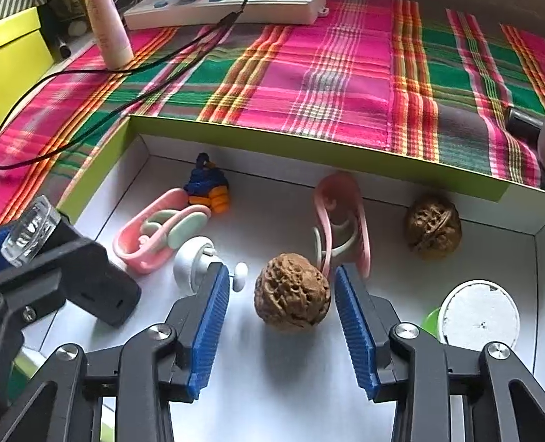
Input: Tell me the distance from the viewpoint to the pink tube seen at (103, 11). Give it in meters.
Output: ~0.219 meters
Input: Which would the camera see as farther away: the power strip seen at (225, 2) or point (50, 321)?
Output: the power strip seen at (225, 2)
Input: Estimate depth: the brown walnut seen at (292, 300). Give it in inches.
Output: ~4.3 inches
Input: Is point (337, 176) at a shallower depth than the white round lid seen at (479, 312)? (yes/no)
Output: no
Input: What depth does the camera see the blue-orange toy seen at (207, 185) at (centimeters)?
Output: ~15.4 centimeters
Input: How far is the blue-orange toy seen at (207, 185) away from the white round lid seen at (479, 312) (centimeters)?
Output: ~13.2 centimeters
